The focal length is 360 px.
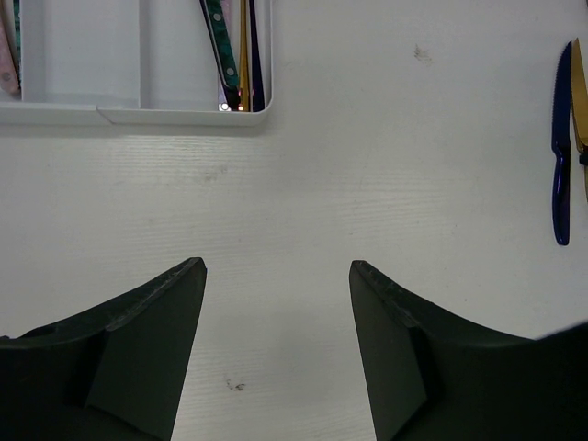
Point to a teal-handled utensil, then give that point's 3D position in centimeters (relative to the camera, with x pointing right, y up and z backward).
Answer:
[220,46], at (-5.6, 14.5, -28.8)

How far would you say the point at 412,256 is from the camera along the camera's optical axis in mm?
343

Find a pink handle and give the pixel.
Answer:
(7,55)

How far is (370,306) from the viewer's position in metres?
0.114

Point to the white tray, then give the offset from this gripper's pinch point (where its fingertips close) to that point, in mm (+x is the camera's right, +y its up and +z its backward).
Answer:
(139, 115), offset (-114, 104, -132)

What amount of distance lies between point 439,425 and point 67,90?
1.108 ft

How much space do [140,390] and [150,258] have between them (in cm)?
22.9

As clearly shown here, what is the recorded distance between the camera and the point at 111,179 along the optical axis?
0.297 m

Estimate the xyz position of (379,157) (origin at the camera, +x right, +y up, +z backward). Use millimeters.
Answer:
(84, 65, -338)

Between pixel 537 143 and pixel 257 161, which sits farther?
pixel 537 143

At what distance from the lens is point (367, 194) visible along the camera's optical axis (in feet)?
1.101

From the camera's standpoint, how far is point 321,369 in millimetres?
326

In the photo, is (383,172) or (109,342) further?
(383,172)

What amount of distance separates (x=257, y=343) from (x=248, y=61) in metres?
0.247

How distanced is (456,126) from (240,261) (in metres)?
0.247

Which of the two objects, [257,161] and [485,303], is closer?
[257,161]

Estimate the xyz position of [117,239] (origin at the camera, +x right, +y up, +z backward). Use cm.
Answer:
(-14.4, -1.1, -29.8)

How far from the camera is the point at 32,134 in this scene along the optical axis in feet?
0.942

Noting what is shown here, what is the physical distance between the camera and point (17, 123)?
285 mm

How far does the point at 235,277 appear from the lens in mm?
314
